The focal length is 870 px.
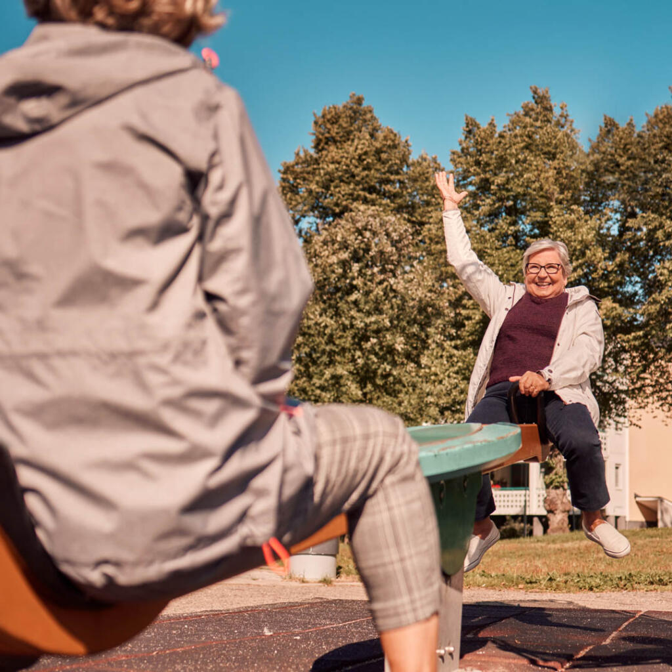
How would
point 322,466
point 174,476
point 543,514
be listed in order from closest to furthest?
point 174,476, point 322,466, point 543,514

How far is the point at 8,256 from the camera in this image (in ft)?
4.49

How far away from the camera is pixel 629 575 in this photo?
9.53m

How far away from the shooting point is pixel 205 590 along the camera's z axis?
9031 millimetres

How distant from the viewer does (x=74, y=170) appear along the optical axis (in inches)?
53.0

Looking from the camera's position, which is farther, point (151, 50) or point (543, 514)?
point (543, 514)

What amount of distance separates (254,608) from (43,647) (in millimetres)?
4421

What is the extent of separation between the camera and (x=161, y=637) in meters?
4.16

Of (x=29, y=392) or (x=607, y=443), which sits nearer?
(x=29, y=392)

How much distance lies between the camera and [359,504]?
1727 millimetres

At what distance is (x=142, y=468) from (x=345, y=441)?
0.47 meters

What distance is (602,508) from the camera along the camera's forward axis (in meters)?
4.27

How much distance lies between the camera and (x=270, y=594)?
836 cm

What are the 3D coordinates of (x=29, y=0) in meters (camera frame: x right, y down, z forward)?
(-0.55, -0.60, 1.55)

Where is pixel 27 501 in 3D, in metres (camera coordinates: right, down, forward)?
(-0.48, 0.26, 1.35)

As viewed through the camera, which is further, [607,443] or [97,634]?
[607,443]

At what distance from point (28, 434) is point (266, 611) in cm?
432

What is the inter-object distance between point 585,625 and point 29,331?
4303mm

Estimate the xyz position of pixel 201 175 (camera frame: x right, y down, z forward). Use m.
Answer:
(-0.22, -0.26, 1.41)

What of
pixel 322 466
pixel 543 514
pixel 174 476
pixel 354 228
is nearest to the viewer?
pixel 174 476

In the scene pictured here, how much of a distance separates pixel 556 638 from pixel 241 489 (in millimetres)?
3349

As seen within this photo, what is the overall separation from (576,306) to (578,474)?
96cm

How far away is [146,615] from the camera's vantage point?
5.12 feet
